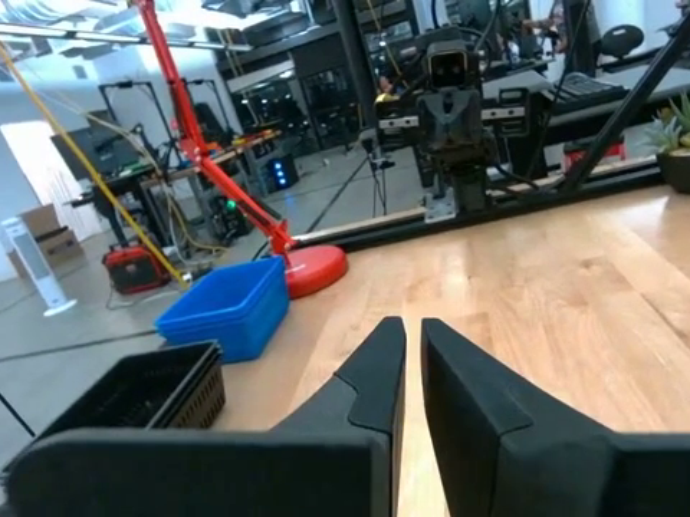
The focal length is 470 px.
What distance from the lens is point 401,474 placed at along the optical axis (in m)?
0.310

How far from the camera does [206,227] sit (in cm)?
473.4

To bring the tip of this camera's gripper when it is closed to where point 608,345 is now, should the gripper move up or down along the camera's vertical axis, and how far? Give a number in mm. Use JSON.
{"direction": "down", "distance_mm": 51}

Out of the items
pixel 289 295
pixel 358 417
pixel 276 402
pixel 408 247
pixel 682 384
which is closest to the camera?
pixel 358 417

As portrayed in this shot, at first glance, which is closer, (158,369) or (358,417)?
(358,417)

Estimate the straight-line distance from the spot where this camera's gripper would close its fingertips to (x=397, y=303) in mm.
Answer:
452

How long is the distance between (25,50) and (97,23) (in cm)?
70.4

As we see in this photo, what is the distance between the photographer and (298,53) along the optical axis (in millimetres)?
4799

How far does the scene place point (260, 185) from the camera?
203.08 inches

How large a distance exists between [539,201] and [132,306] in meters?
3.572

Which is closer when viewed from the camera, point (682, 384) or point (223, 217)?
point (682, 384)

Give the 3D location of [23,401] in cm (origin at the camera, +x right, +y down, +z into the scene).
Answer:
(-178.5, 79.6, 263.9)

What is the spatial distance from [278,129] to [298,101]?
0.374 meters

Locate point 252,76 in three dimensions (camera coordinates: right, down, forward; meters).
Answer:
(-0.959, -1.885, 4.882)

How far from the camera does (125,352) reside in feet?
9.373

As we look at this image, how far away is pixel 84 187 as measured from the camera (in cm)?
475.1

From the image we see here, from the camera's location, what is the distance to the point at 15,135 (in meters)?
4.722

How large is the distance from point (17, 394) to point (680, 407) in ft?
10.858

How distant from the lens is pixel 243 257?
4072 millimetres

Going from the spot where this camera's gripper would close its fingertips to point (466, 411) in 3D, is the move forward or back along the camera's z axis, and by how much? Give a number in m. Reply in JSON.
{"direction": "back", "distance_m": 0.041}

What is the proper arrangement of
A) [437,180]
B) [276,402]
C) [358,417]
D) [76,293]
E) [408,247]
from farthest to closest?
[76,293]
[437,180]
[408,247]
[276,402]
[358,417]

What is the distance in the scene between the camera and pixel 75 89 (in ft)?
15.039

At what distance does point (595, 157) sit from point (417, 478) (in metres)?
0.591

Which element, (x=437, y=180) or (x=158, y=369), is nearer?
(x=158, y=369)

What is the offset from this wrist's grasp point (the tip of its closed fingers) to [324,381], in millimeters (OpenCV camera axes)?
(-35, 99, 342)

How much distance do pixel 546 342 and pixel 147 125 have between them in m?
4.856

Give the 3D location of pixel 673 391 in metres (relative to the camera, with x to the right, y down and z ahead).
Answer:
(0.223, 0.090, 0.302)
